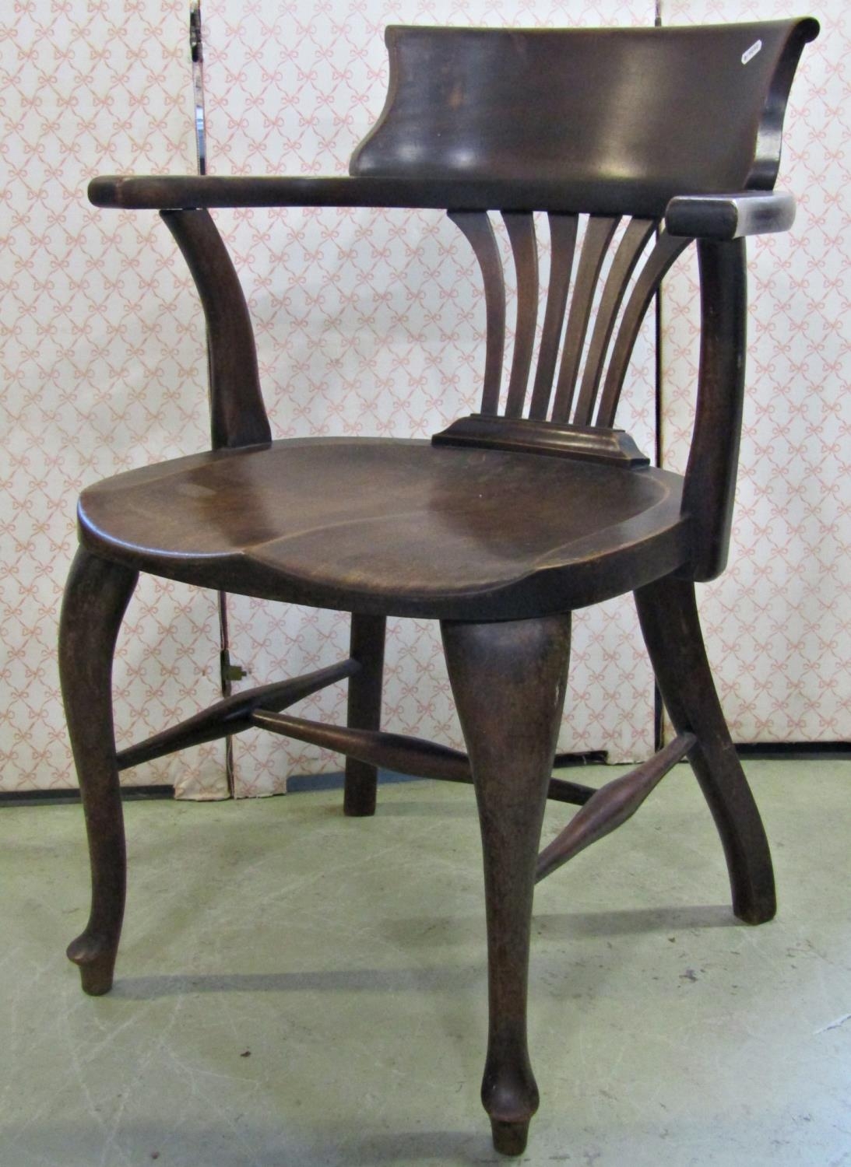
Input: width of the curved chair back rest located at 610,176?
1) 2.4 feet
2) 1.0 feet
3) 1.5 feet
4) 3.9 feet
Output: 3) 1.5 feet
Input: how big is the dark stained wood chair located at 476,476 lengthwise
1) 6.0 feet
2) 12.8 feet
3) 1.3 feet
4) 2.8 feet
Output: 4) 2.8 feet
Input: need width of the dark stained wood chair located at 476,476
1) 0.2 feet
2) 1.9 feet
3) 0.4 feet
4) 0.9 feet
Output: 2) 1.9 feet
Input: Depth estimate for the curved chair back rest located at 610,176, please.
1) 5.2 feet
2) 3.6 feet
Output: 1) 5.2 feet
